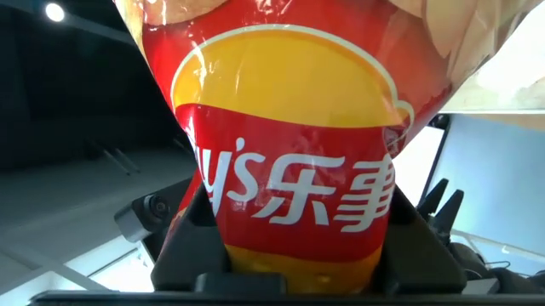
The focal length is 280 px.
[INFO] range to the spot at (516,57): 48.4 centimeters.
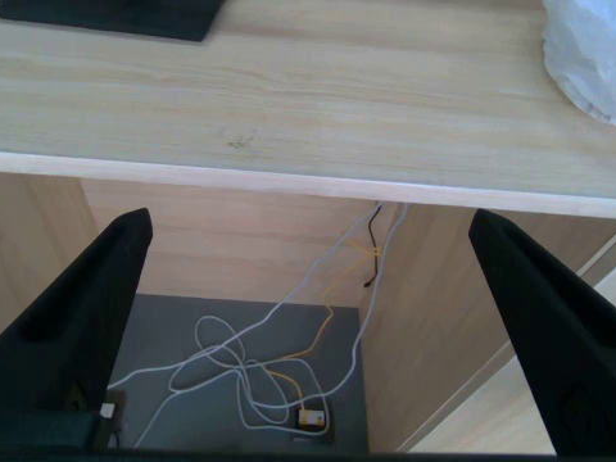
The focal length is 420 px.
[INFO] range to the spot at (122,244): 10.8 centimeters.
